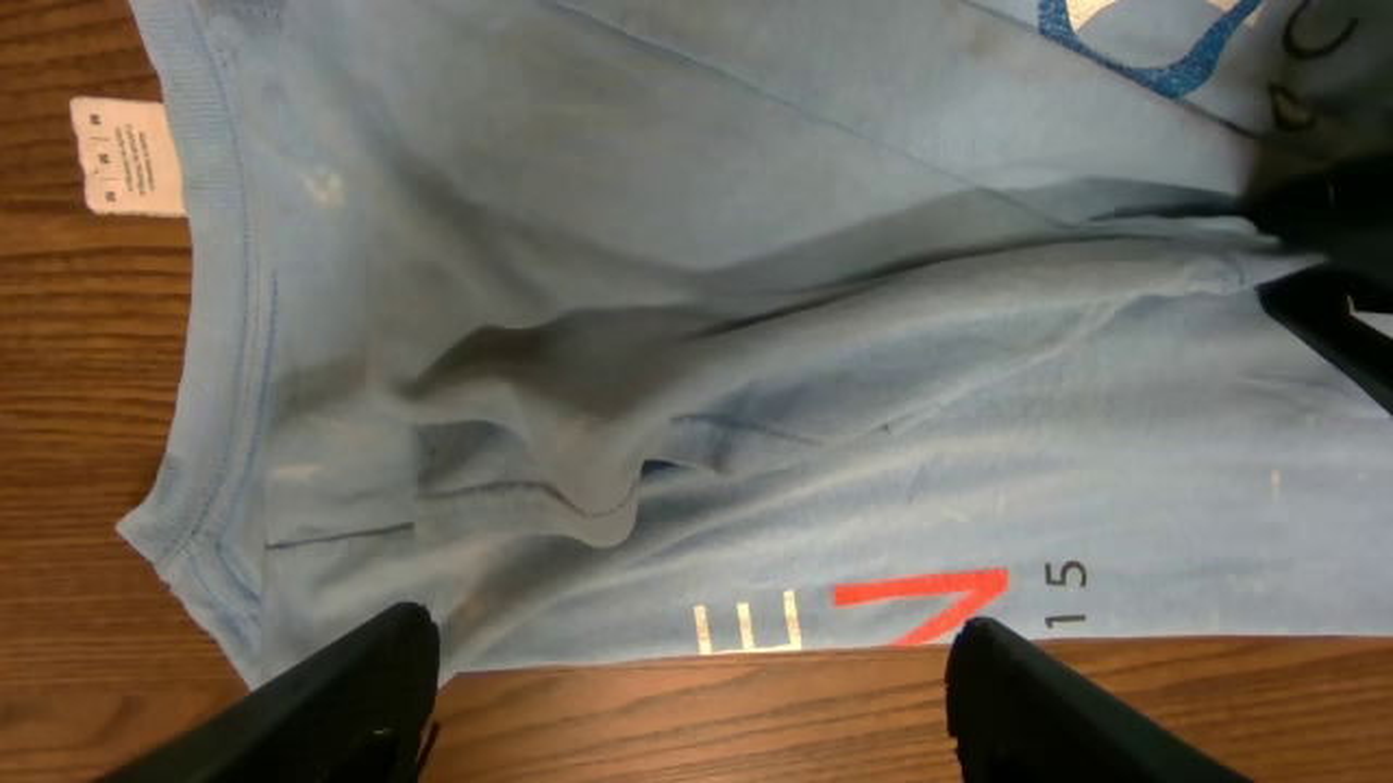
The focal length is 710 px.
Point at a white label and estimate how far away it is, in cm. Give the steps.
Location: (127, 155)
Endpoints: (118, 100), (137, 214)
Apparent span = √((137 - 118)² + (214 - 100)²) = 116 px
Physical span ≈ 2.6 cm
Depth = focal length · physical span / apparent span = 710 · 2.6 / 116 = 15.9 cm
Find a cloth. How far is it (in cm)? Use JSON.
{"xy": [719, 355], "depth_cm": 18.3}
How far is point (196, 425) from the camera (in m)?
0.196
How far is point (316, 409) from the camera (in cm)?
19.5
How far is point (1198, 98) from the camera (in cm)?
17.1
